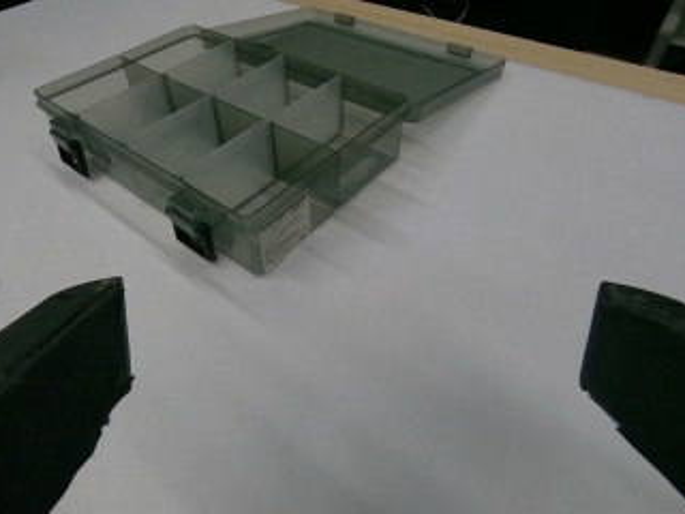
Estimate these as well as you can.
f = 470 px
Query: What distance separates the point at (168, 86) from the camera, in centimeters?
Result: around 29.4 centimeters
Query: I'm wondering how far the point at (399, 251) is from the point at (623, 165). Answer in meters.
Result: around 0.153 meters
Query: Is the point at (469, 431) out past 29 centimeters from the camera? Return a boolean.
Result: false
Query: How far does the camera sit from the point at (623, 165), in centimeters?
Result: around 28.7 centimeters
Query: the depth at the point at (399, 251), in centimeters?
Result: around 24.3 centimeters
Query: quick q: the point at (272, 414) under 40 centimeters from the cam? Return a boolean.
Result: true
